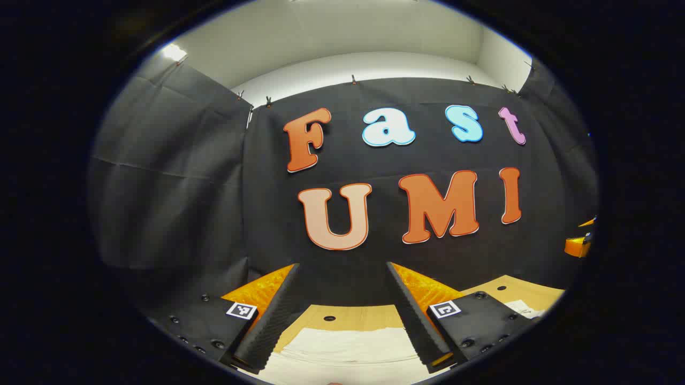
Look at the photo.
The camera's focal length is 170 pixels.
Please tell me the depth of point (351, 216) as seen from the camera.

About 70.9 centimetres

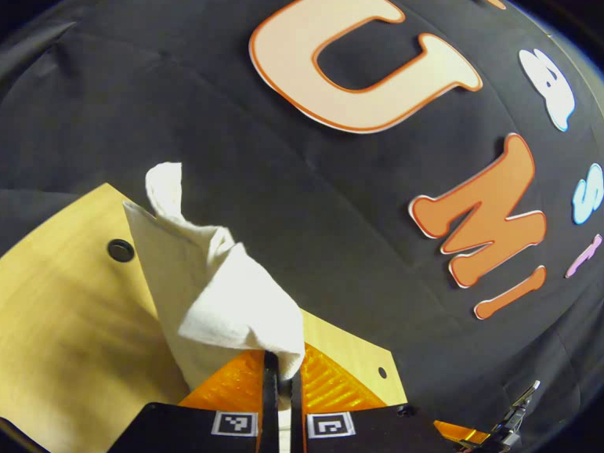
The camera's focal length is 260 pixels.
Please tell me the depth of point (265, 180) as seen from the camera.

About 44.6 centimetres

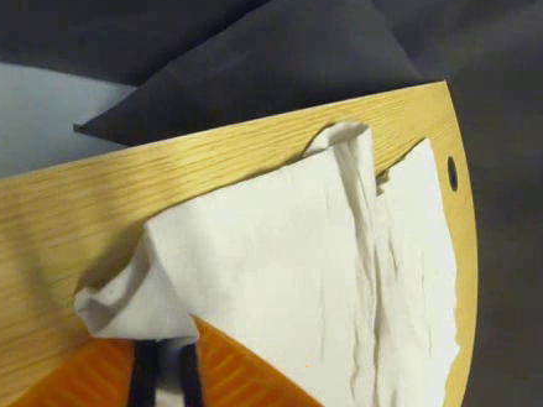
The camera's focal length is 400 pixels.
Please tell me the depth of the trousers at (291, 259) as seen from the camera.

About 21.0 centimetres

